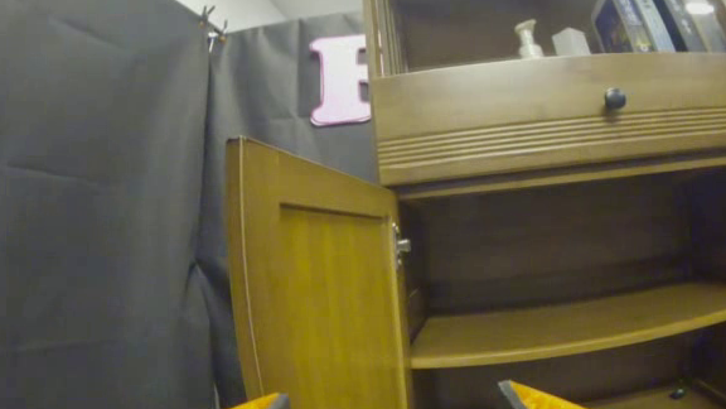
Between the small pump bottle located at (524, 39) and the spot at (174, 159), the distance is 42.7 cm.
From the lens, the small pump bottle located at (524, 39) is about 32.9 cm away.
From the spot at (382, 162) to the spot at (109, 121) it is 35.8 cm.
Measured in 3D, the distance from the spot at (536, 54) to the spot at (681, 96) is 16.4 cm.
